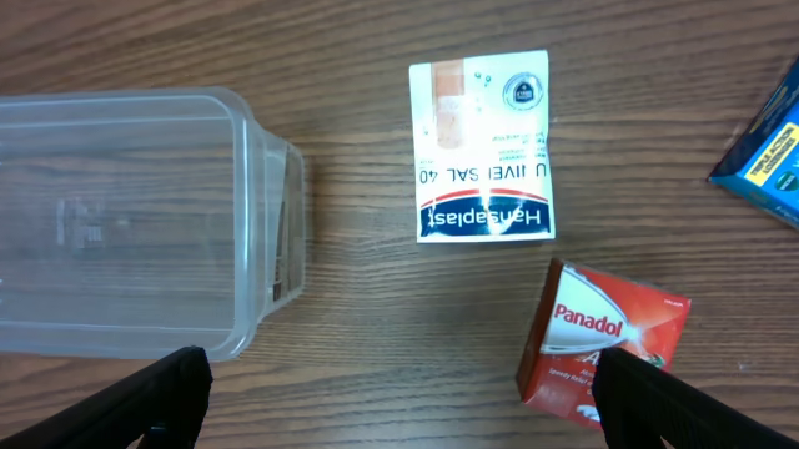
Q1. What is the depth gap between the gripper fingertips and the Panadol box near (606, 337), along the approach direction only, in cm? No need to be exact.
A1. 11 cm

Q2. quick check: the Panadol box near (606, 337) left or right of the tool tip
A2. Right

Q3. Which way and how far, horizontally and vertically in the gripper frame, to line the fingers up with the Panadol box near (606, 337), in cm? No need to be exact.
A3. 12 cm right; 8 cm down

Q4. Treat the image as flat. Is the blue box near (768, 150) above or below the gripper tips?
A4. Above

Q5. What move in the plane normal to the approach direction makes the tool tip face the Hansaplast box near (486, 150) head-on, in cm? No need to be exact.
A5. 5 cm right; 1 cm up

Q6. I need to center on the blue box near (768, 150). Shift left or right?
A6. Right

